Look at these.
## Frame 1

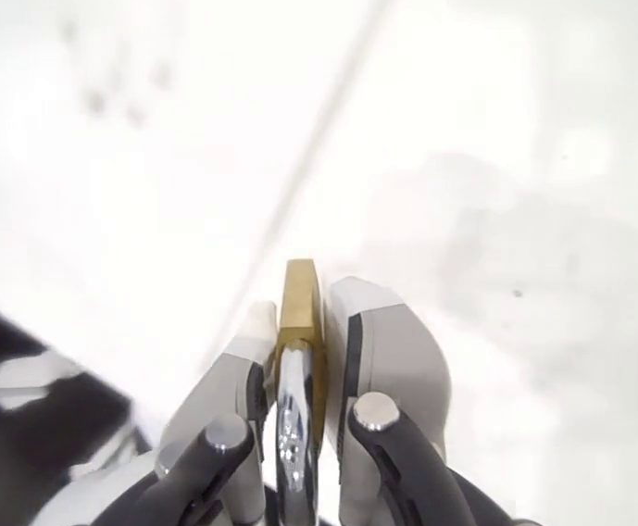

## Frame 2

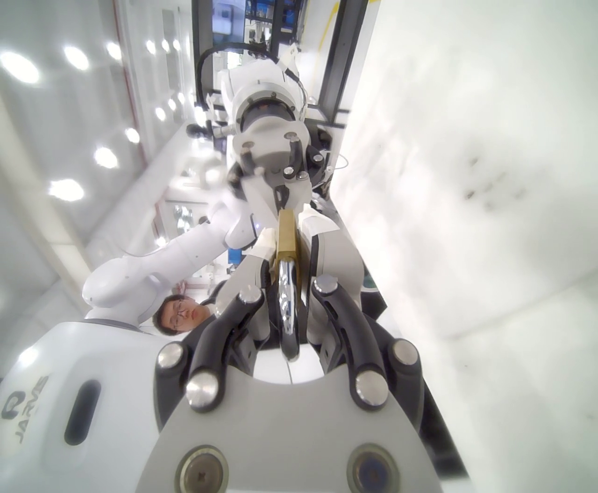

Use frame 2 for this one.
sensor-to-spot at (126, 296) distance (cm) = 41.8
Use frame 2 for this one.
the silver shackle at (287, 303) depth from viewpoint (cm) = 9.8
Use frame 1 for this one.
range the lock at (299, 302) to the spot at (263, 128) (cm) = 11.1
